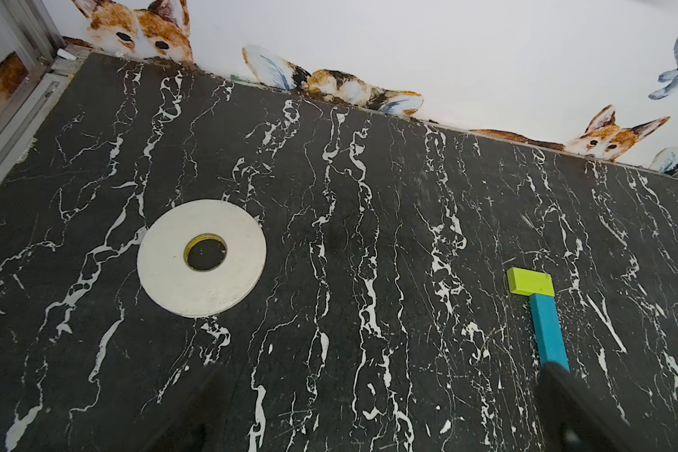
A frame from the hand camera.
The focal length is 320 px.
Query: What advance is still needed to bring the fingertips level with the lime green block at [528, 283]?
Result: 27.2 centimeters
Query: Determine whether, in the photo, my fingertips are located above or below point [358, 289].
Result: Below
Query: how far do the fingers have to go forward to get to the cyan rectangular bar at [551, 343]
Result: 21.2 centimeters
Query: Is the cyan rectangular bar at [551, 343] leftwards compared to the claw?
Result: Nope
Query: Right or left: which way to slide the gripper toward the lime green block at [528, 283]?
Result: Right
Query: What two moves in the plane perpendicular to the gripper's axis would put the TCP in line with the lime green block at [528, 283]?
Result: Right by 19.5 centimeters and down by 20.1 centimeters
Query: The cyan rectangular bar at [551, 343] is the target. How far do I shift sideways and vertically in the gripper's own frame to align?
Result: Right by 20.5 centimeters and down by 23.7 centimeters
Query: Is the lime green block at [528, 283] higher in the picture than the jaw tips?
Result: Yep
